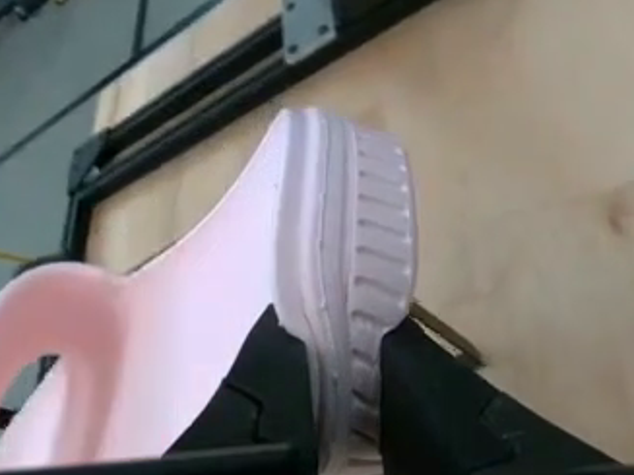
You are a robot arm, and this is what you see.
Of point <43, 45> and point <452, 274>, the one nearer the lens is point <452, 274>.
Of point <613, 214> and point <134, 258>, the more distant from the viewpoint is point <134, 258>.
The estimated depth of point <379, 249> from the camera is 10.7 centimetres.
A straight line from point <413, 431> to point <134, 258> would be 52.3 centimetres long.
